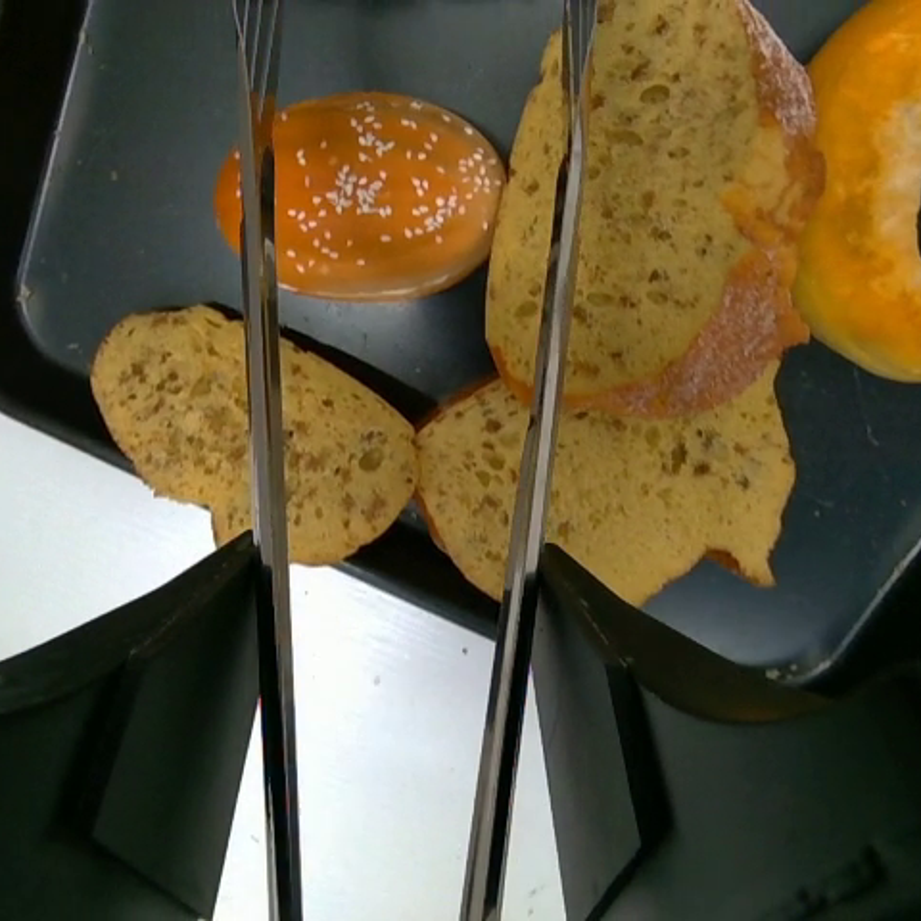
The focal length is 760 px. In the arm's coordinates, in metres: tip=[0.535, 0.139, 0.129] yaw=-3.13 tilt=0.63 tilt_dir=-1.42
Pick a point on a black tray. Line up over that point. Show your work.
Black tray: at (104, 173)
Going straight down, the gripper lands at: (437, 453)
Error right in the picture ≈ -0.109 m
Error up in the picture ≈ 0.083 m
Picture right, in the arm's axes = (cos(yaw), sin(yaw)) = (cos(-3.13), sin(-3.13)) = (-1.000, -0.012)
Picture up, in the arm's axes = (-sin(yaw), cos(yaw)) = (0.012, -1.000)
Move = error right × picture right + error up × picture up = -0.109 × (-1.000, -0.012) + 0.083 × (0.012, -1.000) = (0.110, -0.082) m
New position = tip + move = (0.535, 0.139) + (0.110, -0.082) = (0.645, 0.057) m
Length of the move = √(0.110² + (-0.082)²) = 0.137 m
Lined up before the move (within 0.02 m)? 0.137 ≥ 0.02, so no
